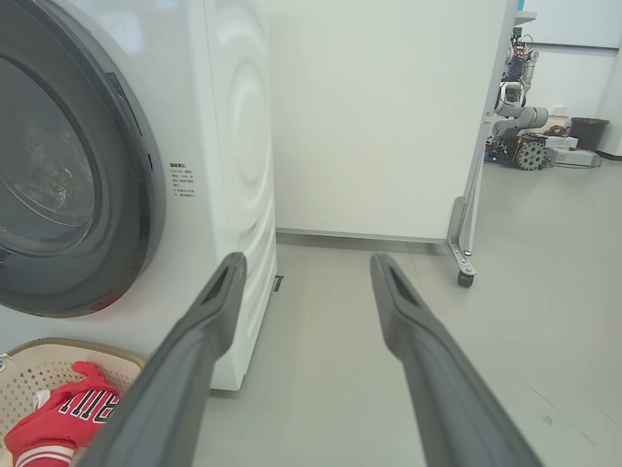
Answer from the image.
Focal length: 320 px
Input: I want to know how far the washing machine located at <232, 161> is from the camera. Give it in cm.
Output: 50.2 cm
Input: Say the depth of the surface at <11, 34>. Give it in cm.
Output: 33.4 cm
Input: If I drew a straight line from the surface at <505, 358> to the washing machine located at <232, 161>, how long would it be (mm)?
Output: 712 mm
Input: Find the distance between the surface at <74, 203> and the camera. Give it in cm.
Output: 48.2 cm
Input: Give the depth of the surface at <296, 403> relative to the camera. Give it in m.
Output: 0.604 m
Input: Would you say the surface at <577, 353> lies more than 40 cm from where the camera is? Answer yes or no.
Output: yes
